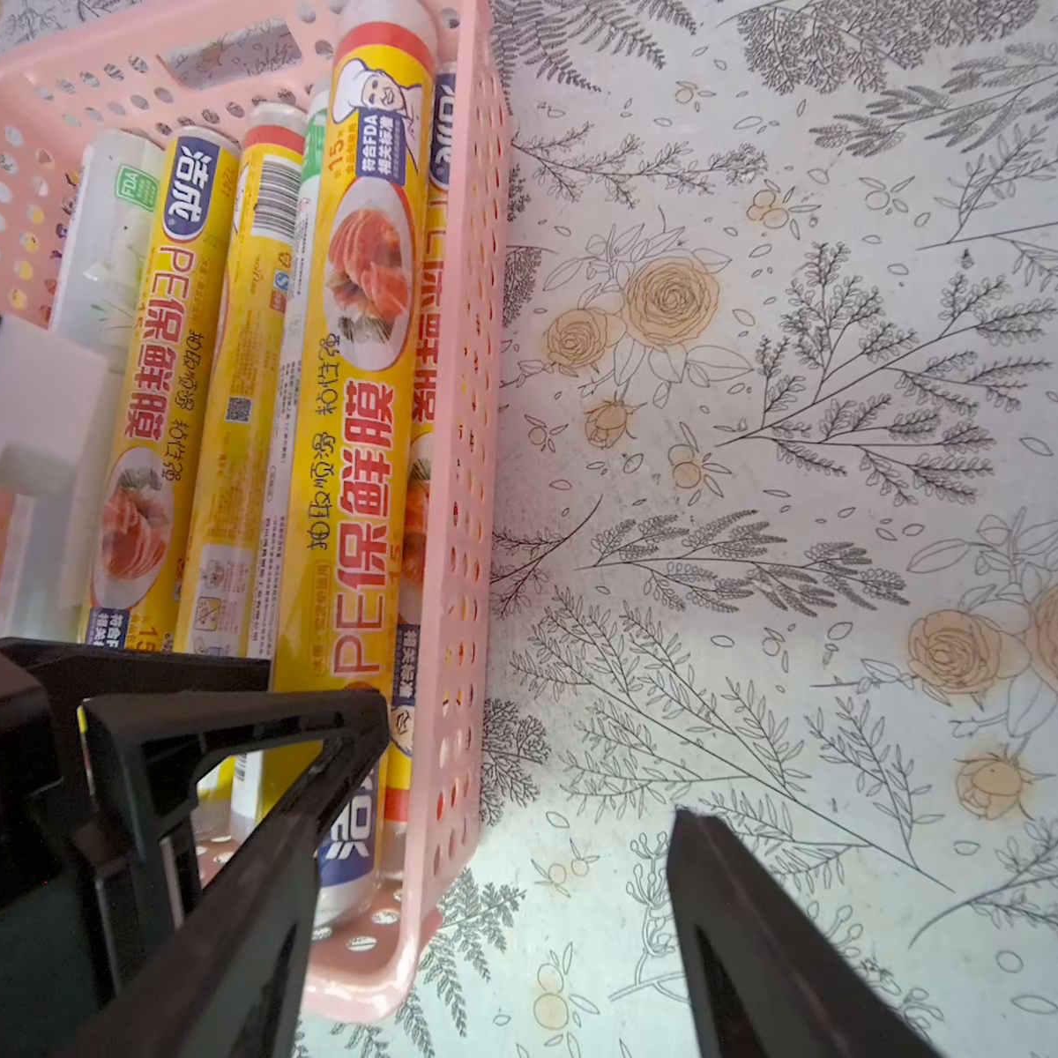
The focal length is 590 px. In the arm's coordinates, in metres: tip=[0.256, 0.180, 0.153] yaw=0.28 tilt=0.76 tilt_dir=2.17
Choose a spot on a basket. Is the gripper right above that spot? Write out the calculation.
Basket: pixel (469, 458)
Where the gripper would land: (596, 758)
Offset right in the picture ≈ -0.036 m
Offset up in the picture ≈ 0.098 m
Picture right, in the arm's axes = (cos(yaw), sin(yaw)) = (cos(0.28), sin(0.28)) = (0.961, 0.276)
Picture up, in the arm's axes = (-sin(yaw), cos(yaw)) = (-0.276, 0.961)
Move = offset right · picture right + offset up · picture up = -0.036 · (0.961, 0.276) + 0.098 · (-0.276, 0.961) = (-0.062, 0.084) m
Target = tip + move = (0.256, 0.180) + (-0.062, 0.084) = (0.194, 0.264) m
Length of the move = √((-0.062)² + 0.084²) = 0.104 m
Lined up (within 0.02 m)? 0.104 ≥ 0.02, so no
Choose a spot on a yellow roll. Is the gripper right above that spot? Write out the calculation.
Yellow roll: pixel (356, 440)
Where the gripper would land: (596, 758)
Offset right in the picture ≈ -0.071 m
Offset up in the picture ≈ 0.101 m
Picture right, in the arm's axes = (cos(yaw), sin(yaw)) = (cos(0.28), sin(0.28)) = (0.961, 0.276)
Picture up, in the arm's axes = (-sin(yaw), cos(yaw)) = (-0.276, 0.961)
Move = offset right · picture right + offset up · picture up = -0.071 · (0.961, 0.276) + 0.101 · (-0.276, 0.961) = (-0.096, 0.077) m
Target = tip + move = (0.256, 0.180) + (-0.096, 0.077) = (0.160, 0.257) m
Length of the move = √((-0.096)² + 0.077²) = 0.123 m
Lined up (within 0.02 m)? 0.123 ≥ 0.02, so no
